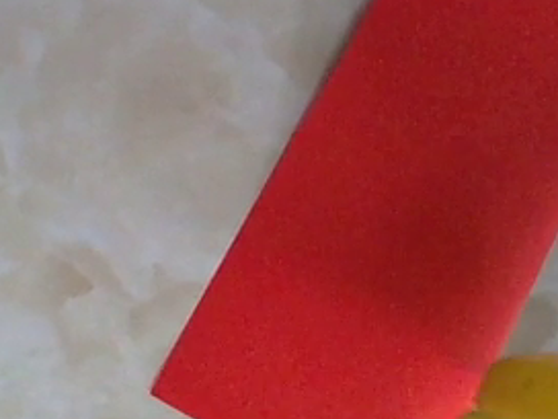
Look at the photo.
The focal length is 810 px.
[request] How far away does the paper seen at (x=421, y=198) sit from the point where this was shot?
A) 5 in B) 10 in
[reply] B
[request] Measure the straight-line distance from the paper seen at (x=421, y=198) to the point at (x=136, y=251).
A) 7 in B) 4 in
[reply] B
[request] how far away is the point at (x=136, y=251) from the camera in this shot
A) 4 in B) 2 in C) 8 in D) 16 in
[reply] C
[request] Is the point at (x=321, y=333) farther from the camera than the point at (x=68, y=165), or is it the other way around?
A) the point at (x=68, y=165) B) the point at (x=321, y=333)
[reply] B
